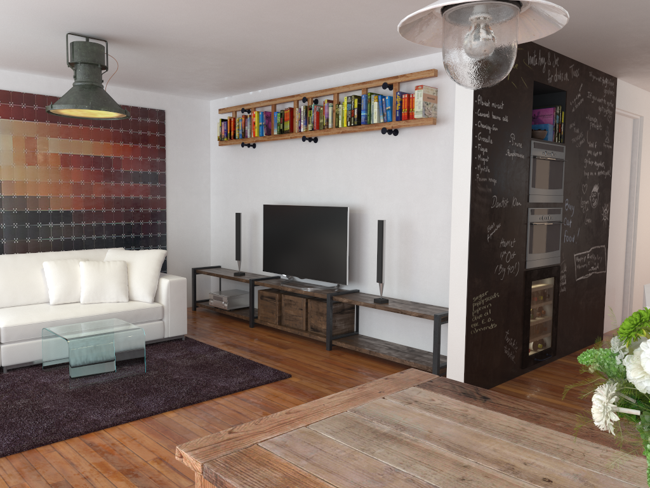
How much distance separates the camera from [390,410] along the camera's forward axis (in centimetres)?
165

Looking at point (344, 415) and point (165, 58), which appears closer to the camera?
point (344, 415)

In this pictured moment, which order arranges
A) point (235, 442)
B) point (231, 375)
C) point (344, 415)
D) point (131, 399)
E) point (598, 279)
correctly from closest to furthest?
point (235, 442), point (344, 415), point (131, 399), point (231, 375), point (598, 279)

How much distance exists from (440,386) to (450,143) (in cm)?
290

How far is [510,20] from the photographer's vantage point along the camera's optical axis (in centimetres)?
121

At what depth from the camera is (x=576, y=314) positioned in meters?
5.01

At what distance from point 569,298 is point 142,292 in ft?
12.3

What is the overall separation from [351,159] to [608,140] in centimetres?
240

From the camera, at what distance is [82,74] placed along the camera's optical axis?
13.3 feet

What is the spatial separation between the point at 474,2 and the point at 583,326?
4.61 m

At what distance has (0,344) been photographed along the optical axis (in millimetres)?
4179

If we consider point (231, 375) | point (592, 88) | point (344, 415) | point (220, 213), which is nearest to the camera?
point (344, 415)

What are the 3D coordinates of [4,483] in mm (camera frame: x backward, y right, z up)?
(-2640, -1502, -1121)

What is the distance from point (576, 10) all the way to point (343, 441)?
10.3 feet

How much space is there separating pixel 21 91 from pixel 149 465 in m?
4.18

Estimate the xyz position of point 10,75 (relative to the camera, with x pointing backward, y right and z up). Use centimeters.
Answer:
(-534, -299, 159)

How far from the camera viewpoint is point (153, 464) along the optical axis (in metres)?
2.84

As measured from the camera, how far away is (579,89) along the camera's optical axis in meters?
4.74

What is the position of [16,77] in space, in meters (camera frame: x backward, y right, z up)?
(-5.38, -2.94, 1.59)

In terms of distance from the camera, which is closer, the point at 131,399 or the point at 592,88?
the point at 131,399

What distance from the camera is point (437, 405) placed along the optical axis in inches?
66.9

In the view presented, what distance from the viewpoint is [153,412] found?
3473 mm

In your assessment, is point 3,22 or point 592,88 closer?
point 3,22
